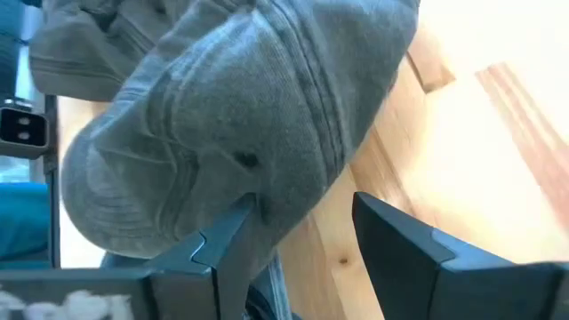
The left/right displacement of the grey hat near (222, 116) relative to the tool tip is 32 millimetres to the left.
